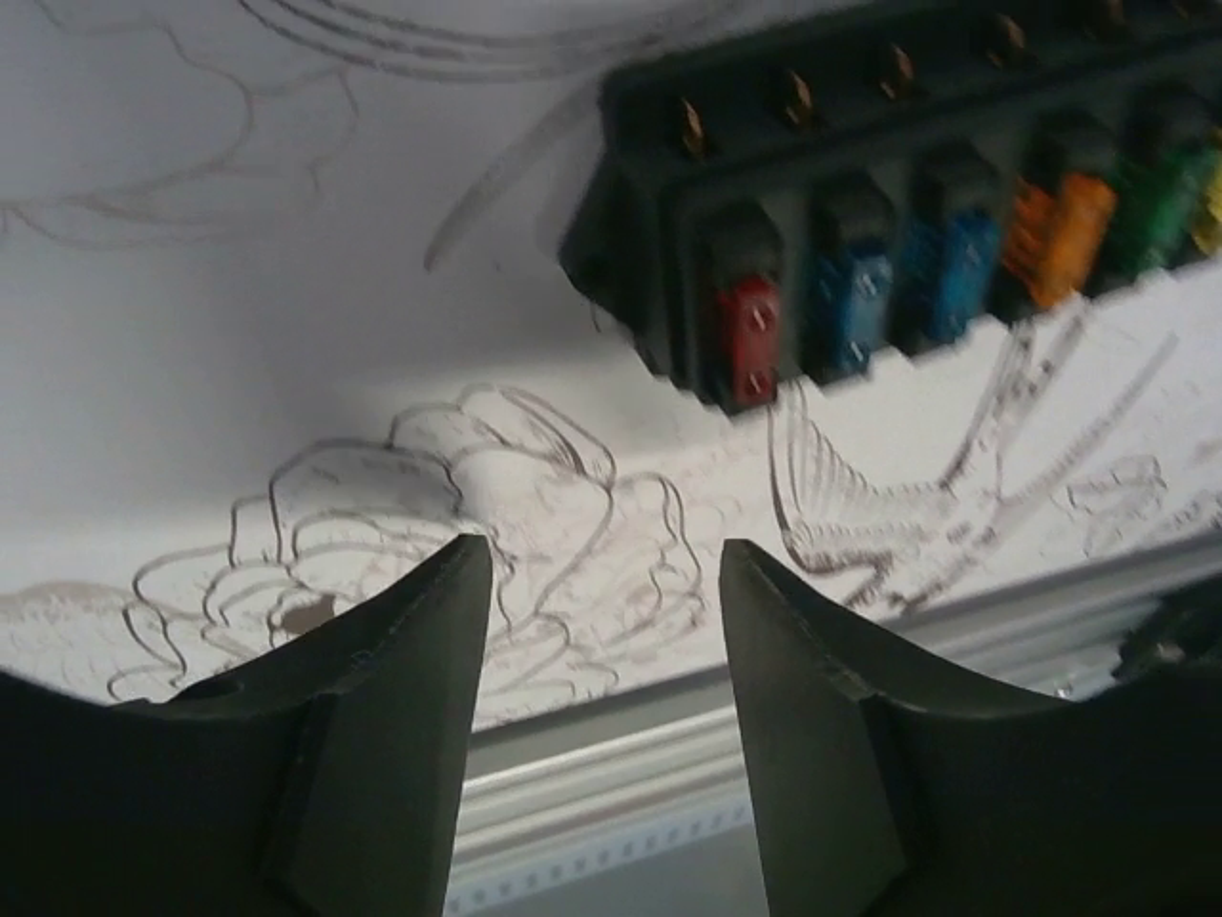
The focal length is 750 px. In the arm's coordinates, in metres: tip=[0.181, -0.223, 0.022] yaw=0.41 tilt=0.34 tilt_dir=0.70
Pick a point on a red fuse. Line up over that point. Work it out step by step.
Red fuse: pixel (749, 306)
Going straight down, the gripper lands at: (558, 494)
Gap right in the image ≈ 0.019 m
Gap up in the image ≈ 0.066 m
Image right, in the arm's axes = (cos(yaw), sin(yaw)) = (cos(0.41), sin(0.41)) = (0.917, 0.399)
Image up, in the arm's axes = (-sin(yaw), cos(yaw)) = (-0.399, 0.917)
Move = gap right · image right + gap up · image up = 0.019 · (0.917, 0.399) + 0.066 · (-0.399, 0.917) = (-0.009, 0.068) m
New position = tip + move = (0.181, -0.223) + (-0.009, 0.068) = (0.172, -0.155) m
Length of the move = √((-0.009)² + 0.068²) = 0.069 m
Lined up before moving (within 0.02 m)? 0.069 ≥ 0.02, so no
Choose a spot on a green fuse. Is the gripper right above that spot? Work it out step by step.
Green fuse: pixel (1169, 161)
Going straight down, the gripper lands at: (558, 494)
Gap right in the image ≈ 0.078 m
Gap up in the image ≈ 0.077 m
Image right, in the arm's axes = (cos(yaw), sin(yaw)) = (cos(0.41), sin(0.41)) = (0.917, 0.399)
Image up, in the arm's axes = (-sin(yaw), cos(yaw)) = (-0.399, 0.917)
Move = gap right · image right + gap up · image up = 0.078 · (0.917, 0.399) + 0.077 · (-0.399, 0.917) = (0.041, 0.102) m
New position = tip + move = (0.181, -0.223) + (0.041, 0.102) = (0.222, -0.121) m
Length of the move = √(0.041² + 0.102²) = 0.110 m
Lined up (within 0.02 m)? 0.110 ≥ 0.02, so no
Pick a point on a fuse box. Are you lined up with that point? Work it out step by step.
Fuse box: pixel (837, 186)
Going straight down, the gripper lands at: (558, 494)
Gap right in the image ≈ 0.033 m
Gap up in the image ≈ 0.076 m
Image right, in the arm's axes = (cos(yaw), sin(yaw)) = (cos(0.41), sin(0.41)) = (0.917, 0.399)
Image up, in the arm's axes = (-sin(yaw), cos(yaw)) = (-0.399, 0.917)
Move = gap right · image right + gap up · image up = 0.033 · (0.917, 0.399) + 0.076 · (-0.399, 0.917) = (0.000, 0.083) m
New position = tip + move = (0.181, -0.223) + (0.000, 0.083) = (0.181, -0.140) m
Length of the move = √(0.000² + 0.083²) = 0.083 m
Lined up (within 0.02 m)? 0.083 ≥ 0.02, so no
